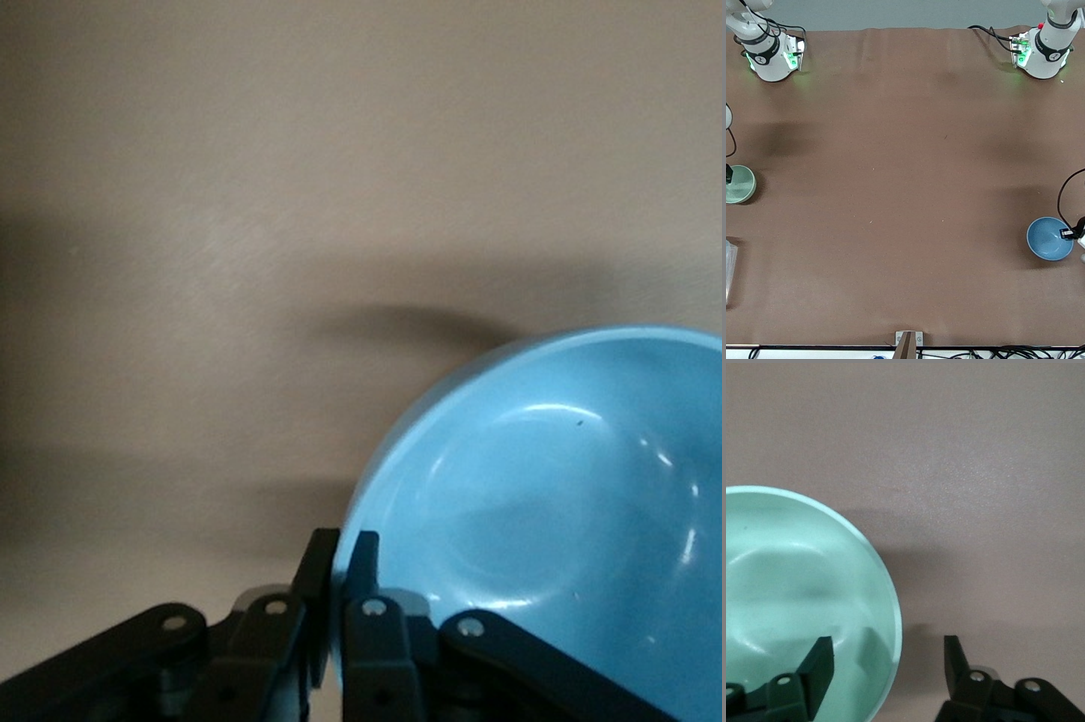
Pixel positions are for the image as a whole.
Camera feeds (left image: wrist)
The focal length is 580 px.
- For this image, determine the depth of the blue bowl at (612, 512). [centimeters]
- 17.8 cm.
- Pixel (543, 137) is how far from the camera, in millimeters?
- 176 mm.
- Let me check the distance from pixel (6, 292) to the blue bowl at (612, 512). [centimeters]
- 20.1 cm.
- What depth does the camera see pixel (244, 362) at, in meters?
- 0.187 m.
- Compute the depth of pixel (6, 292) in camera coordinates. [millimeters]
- 185 mm.
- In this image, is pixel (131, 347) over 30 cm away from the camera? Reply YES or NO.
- NO.
